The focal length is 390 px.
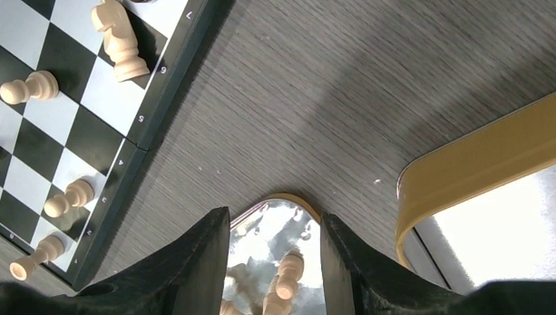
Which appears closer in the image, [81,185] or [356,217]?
[356,217]

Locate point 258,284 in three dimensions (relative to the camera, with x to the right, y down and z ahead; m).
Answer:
(-0.012, 0.083, 0.251)

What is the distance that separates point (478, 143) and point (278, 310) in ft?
0.444

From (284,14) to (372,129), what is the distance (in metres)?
0.071

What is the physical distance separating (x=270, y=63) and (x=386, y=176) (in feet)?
0.276

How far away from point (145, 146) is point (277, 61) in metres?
0.090

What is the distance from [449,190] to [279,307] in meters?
0.120

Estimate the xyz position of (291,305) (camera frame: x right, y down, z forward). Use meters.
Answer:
(0.009, 0.095, 0.248)

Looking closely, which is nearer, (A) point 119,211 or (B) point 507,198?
(B) point 507,198

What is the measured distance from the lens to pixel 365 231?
22.1cm

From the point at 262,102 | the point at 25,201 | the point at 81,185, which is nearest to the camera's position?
the point at 262,102

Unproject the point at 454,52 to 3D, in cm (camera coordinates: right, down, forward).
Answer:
(8.0, -4.7, 17.8)

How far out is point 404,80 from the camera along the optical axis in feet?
0.616

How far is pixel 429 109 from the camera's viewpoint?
189mm

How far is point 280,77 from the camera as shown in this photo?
0.204 meters

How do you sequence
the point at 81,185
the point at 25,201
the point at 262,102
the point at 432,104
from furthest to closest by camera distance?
the point at 25,201
the point at 81,185
the point at 262,102
the point at 432,104

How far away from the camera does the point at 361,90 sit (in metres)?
0.195

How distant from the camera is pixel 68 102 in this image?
0.227 meters

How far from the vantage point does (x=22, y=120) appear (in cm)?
24.1

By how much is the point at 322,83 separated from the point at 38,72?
0.157m

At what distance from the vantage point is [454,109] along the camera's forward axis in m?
0.186

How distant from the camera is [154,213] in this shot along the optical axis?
0.850 feet

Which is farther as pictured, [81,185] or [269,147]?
[81,185]
